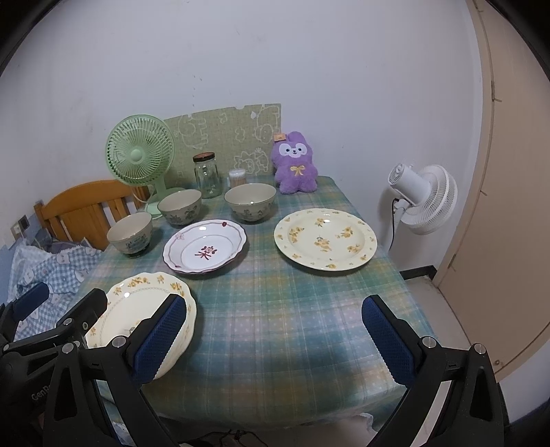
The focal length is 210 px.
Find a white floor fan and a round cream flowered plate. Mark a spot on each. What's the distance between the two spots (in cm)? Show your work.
White floor fan: pixel (425, 199), depth: about 61.7 cm
Round cream flowered plate: pixel (325, 238), depth: about 44.7 cm
Gap in the image plane: about 45.8 cm
Depth gap = 61.7 - 44.7 = 17.0 cm
Total distance = sqrt(gap in the image plane^2 + depth gap^2) = sqrt(45.8^2 + 17.0^2) = 48.9 cm
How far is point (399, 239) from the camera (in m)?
1.021
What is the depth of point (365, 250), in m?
0.368
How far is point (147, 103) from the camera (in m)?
0.566
